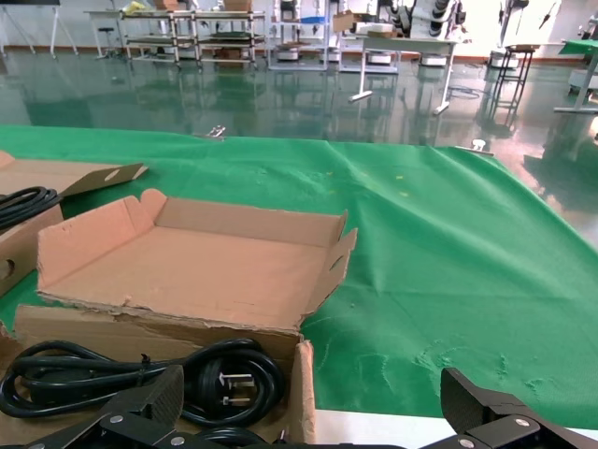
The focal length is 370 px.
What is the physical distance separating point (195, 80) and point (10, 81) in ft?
6.707

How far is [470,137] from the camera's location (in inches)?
108.61

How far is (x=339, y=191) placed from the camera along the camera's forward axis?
54.7cm

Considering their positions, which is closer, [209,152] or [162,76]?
[209,152]

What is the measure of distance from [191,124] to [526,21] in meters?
4.160

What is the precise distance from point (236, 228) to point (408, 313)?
0.224 metres

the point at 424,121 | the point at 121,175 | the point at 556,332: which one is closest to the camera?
the point at 556,332

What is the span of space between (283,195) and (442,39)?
3081 mm

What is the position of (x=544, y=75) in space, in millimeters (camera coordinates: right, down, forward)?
(2989, -1856, 4446)

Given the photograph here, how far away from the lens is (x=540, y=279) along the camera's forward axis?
1.239 feet

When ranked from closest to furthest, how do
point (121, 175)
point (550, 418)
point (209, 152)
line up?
1. point (550, 418)
2. point (121, 175)
3. point (209, 152)

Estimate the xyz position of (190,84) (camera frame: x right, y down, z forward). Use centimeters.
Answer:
(-123.8, -158.3, 407.0)

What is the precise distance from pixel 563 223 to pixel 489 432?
0.479m

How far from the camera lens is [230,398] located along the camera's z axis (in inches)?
9.56

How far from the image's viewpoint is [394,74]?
434.4 cm

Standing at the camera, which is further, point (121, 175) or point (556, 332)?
point (121, 175)

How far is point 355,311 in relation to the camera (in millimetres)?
340

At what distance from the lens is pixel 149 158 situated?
649 mm

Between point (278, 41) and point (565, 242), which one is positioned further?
point (278, 41)

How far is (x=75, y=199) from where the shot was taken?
1.669 feet

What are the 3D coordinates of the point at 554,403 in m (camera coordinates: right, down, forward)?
(0.182, 0.127, 0.260)

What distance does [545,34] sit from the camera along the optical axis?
4380 mm

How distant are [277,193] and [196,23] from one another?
17.260 ft
